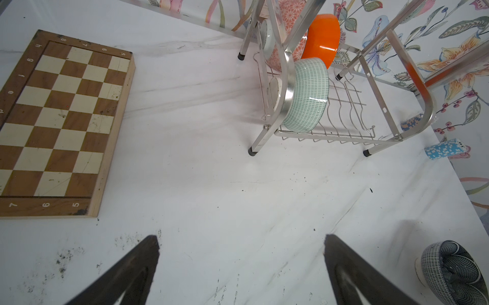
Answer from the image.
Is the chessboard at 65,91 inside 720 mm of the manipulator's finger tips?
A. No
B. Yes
B. Yes
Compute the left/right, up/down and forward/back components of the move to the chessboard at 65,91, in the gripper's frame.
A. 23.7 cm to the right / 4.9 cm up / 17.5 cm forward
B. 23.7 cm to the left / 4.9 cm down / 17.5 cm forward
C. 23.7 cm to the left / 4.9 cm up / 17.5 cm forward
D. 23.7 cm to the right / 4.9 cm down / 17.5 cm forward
C. 23.7 cm to the left / 4.9 cm up / 17.5 cm forward
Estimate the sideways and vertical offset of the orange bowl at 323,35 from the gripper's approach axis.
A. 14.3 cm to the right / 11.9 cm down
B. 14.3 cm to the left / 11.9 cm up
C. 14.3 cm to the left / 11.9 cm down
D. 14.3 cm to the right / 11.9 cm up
D. 14.3 cm to the right / 11.9 cm up
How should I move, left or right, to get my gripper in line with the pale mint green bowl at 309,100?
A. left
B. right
B. right
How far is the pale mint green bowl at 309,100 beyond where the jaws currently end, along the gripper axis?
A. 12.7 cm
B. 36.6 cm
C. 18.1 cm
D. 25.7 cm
C. 18.1 cm
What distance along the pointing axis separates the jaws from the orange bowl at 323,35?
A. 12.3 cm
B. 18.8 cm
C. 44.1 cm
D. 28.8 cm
D. 28.8 cm
